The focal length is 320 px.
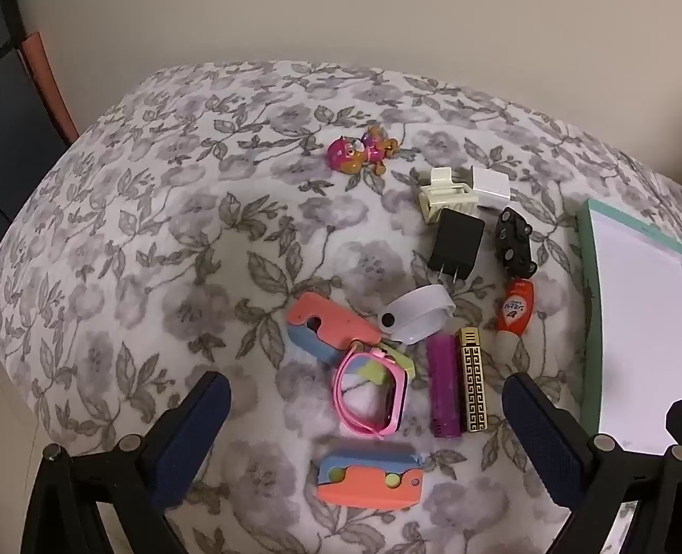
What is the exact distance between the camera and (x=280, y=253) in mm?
292

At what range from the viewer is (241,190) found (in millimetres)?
335

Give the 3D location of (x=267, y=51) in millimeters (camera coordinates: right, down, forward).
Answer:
(-156, -450, 516)

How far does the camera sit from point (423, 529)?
17.2 cm

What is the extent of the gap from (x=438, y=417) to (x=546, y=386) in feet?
0.33

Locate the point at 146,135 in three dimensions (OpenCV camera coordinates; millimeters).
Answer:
(-324, -232, 424)

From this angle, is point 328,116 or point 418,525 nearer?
point 418,525

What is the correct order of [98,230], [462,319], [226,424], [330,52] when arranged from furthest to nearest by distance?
1. [330,52]
2. [98,230]
3. [462,319]
4. [226,424]

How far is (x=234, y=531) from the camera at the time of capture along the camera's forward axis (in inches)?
6.89

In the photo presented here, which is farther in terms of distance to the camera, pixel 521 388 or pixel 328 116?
pixel 328 116

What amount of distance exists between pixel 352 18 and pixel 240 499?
2.144 ft

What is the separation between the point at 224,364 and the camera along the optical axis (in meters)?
0.24

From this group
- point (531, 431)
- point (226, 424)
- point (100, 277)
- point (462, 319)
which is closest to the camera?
point (531, 431)

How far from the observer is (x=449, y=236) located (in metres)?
0.26

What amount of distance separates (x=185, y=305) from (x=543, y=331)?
0.32 m

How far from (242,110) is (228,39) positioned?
0.909ft

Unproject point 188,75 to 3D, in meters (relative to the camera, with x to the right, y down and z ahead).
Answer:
(-0.335, -0.432, 0.536)

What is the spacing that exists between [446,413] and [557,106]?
0.51 metres

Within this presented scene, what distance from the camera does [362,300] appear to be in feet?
0.87

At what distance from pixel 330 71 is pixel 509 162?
0.34 meters

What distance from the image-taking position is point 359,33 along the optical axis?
43.8 centimetres

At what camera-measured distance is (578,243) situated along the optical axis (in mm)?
281

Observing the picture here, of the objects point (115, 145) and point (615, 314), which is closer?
point (615, 314)
